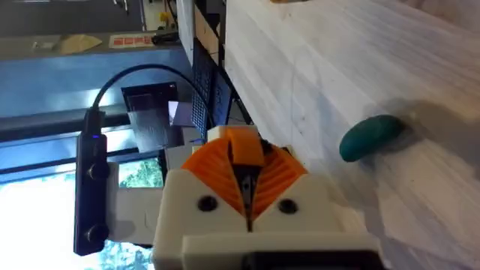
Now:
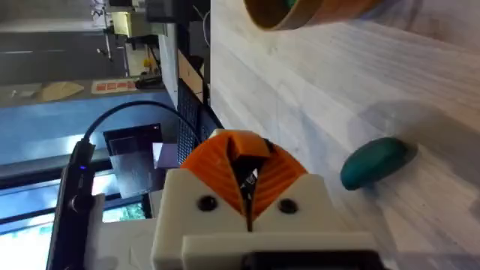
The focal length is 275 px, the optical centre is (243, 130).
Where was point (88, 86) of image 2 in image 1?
[106, 40]
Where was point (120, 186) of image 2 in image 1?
[137, 141]
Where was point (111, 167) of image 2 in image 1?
[129, 122]
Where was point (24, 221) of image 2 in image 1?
[51, 168]
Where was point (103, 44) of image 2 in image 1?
out of view
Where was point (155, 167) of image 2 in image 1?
[171, 124]
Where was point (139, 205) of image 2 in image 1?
[155, 159]
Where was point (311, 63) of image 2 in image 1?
[323, 33]
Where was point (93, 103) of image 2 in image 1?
[110, 58]
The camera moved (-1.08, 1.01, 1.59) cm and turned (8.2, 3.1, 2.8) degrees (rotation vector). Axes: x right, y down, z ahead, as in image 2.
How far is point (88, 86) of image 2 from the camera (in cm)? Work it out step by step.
Same point in image 1: (106, 40)
Lens distortion: small
Corrected for the turn = (106, 40) rotated by (-8.2, -3.1, -2.8) degrees = (89, 87)
Shift in x = 89 - 88 = 1 px, too small to triangulate
Estimated depth ≈ 313.0 cm
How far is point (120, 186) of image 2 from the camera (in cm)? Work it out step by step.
Same point in image 1: (137, 141)
Lens distortion: small
Corrected for the turn = (137, 141) rotated by (-8.2, -3.1, -2.8) degrees = (119, 187)
Shift in x = 119 - 120 = -1 px, too small to triangulate
Estimated depth ≈ 192.6 cm
